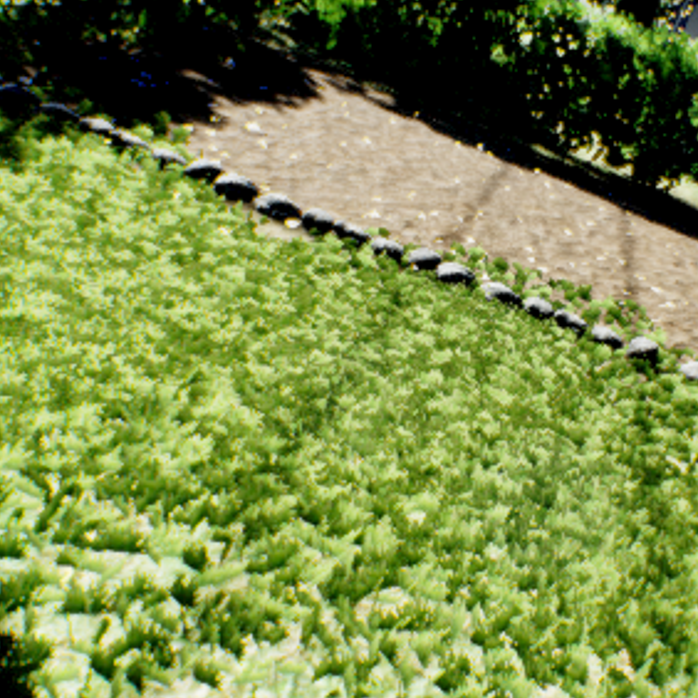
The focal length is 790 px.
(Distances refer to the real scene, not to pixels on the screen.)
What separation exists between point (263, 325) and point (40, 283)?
0.90m

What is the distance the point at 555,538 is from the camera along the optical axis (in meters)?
2.95

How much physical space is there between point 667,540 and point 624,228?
5283mm

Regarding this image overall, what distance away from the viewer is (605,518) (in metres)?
3.14

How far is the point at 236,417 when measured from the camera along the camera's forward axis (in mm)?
3117

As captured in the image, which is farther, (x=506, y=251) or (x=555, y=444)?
(x=506, y=251)

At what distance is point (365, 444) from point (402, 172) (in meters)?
4.24

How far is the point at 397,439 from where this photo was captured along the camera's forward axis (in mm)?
3190

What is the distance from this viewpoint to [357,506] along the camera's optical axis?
9.37 ft

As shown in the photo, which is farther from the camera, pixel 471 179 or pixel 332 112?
pixel 332 112

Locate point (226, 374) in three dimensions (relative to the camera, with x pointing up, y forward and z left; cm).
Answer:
(-9, 332, 45)

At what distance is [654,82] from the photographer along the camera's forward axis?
9783 millimetres

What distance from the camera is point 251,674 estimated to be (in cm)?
219

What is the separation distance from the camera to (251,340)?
11.8 ft

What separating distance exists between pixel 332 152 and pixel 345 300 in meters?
2.96

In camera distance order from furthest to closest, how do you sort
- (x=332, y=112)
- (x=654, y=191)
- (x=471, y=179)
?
(x=654, y=191)
(x=332, y=112)
(x=471, y=179)

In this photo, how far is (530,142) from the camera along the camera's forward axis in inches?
402

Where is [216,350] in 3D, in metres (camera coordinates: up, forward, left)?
(0.00, 3.48, 0.52)

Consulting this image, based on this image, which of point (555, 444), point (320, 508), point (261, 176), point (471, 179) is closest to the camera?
point (320, 508)

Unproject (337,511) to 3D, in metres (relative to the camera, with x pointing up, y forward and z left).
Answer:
(-0.54, 2.78, 0.01)

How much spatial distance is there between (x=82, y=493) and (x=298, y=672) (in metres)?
0.88

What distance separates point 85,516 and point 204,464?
0.49 meters

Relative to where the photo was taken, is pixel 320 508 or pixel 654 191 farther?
pixel 654 191
